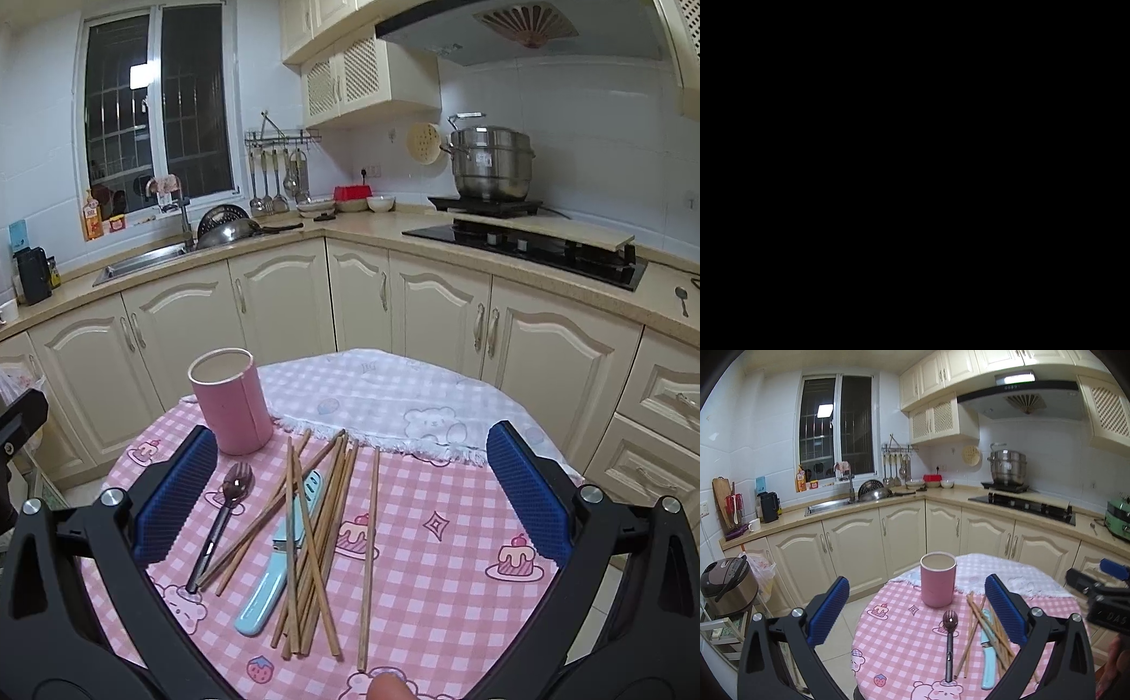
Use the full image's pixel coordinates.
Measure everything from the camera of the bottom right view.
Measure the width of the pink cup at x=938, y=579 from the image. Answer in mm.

76 mm

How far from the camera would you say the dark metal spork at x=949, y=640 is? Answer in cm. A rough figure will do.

26 cm

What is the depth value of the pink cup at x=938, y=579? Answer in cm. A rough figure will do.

33 cm

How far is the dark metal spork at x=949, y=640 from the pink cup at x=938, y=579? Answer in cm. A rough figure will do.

13 cm

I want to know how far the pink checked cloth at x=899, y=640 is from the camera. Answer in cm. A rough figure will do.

27 cm

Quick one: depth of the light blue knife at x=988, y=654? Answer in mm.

217 mm

